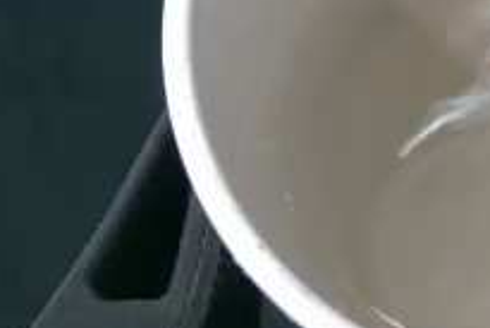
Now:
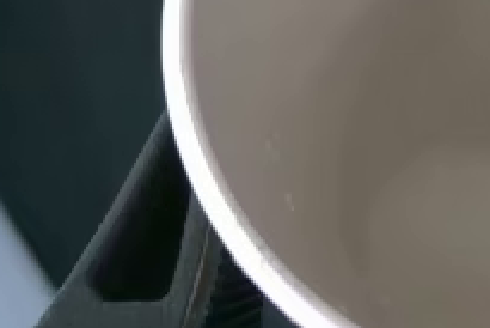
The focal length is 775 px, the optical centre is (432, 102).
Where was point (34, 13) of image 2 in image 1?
out of view
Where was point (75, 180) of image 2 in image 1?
out of view
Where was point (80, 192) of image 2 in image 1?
out of view
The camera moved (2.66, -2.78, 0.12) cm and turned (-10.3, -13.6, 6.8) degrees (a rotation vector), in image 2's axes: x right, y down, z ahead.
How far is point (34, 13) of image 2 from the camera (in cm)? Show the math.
Match in image 1: out of view, so can't triangulate
Depth by eye ≈ 41.8 cm
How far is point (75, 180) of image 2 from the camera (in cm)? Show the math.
Match in image 1: out of view, so can't triangulate
Depth by eye ≈ 41.4 cm
